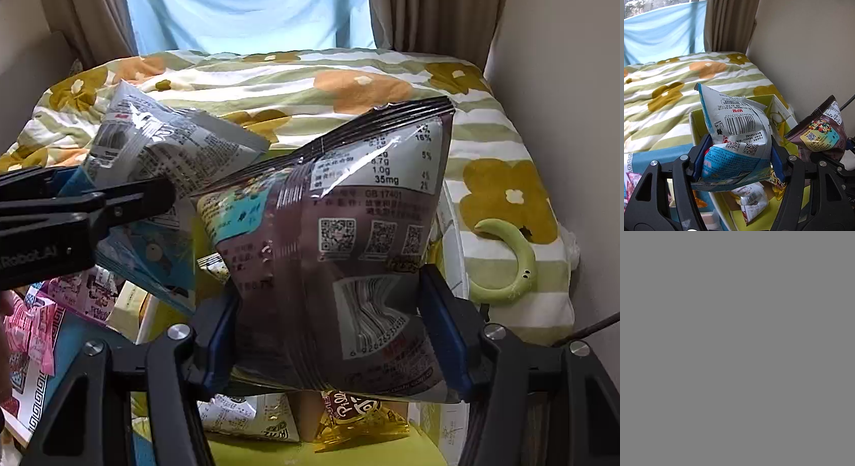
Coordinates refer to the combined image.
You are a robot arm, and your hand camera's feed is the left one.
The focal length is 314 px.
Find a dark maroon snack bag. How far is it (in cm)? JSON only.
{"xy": [333, 229], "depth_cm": 8.7}
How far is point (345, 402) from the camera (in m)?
0.20
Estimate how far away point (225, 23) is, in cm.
122.1
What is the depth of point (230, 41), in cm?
128.3
